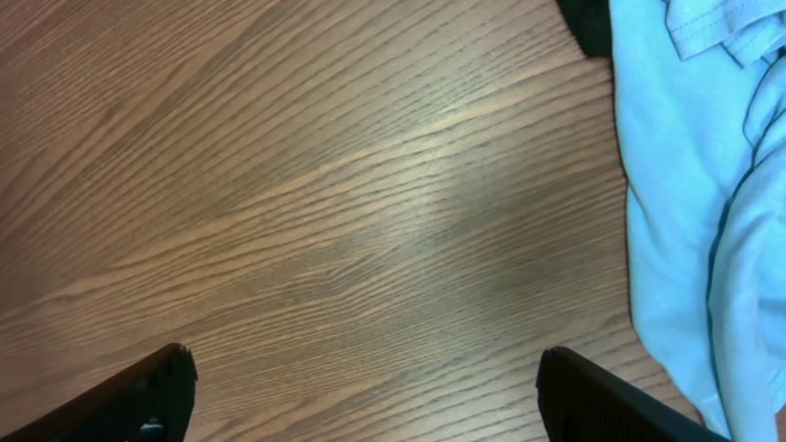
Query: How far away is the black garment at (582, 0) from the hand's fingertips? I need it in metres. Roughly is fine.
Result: 0.25 metres.
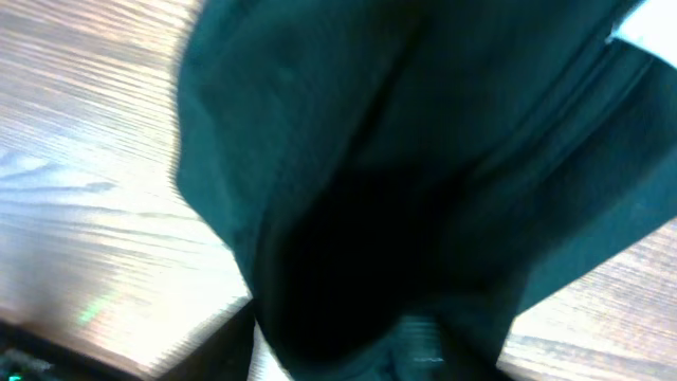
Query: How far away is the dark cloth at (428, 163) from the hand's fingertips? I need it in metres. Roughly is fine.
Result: 0.10 metres.
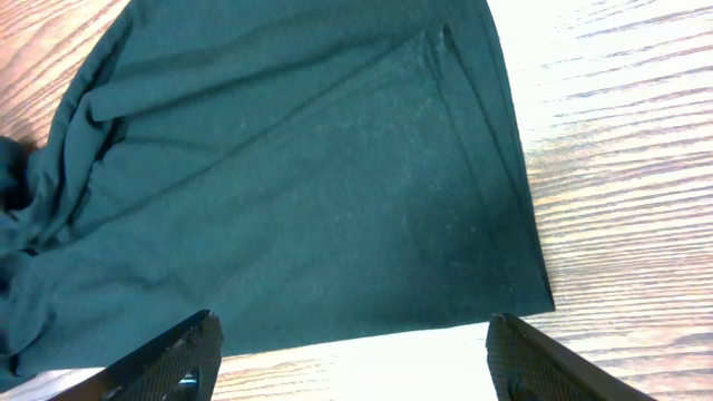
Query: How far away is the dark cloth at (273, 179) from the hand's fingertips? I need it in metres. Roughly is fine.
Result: 0.17 metres.
